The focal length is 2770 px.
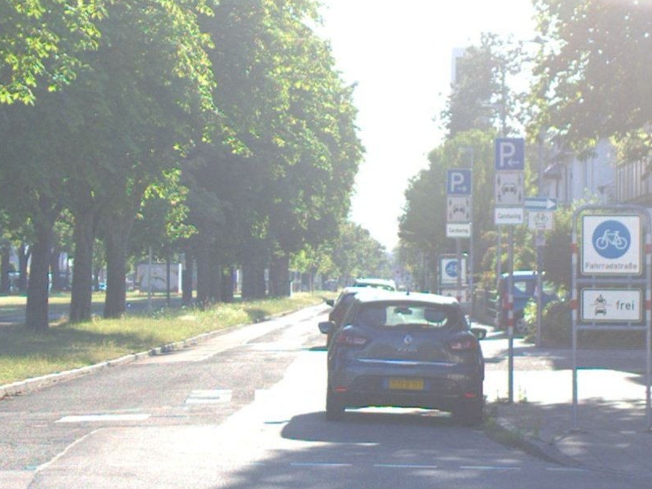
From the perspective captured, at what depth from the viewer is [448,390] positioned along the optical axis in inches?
1184

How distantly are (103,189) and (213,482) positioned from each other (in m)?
44.8

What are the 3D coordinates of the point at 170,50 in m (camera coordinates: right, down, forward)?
(-3.34, -4.14, 59.32)

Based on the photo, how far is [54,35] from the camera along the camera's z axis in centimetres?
4273

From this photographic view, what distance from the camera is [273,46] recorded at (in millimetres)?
69281

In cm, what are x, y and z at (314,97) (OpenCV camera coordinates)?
(-30, -391, 7430)

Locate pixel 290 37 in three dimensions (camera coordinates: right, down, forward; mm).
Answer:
(-900, -5156, 69570)

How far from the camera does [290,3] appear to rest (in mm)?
69649

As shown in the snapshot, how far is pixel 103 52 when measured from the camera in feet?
171

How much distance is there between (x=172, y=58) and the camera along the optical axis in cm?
5999

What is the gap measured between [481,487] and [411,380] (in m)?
9.09

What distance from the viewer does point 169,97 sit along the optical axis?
59.7 meters

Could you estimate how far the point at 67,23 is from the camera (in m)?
46.9

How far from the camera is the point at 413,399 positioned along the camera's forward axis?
30.0m

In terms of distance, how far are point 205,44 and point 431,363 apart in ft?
97.6
